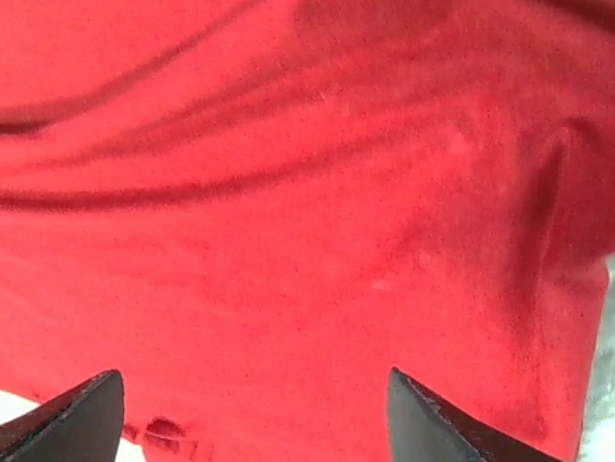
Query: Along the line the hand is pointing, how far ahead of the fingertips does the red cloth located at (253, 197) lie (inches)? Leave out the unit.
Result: 4.3
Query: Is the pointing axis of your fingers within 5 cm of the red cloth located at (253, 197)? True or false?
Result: true
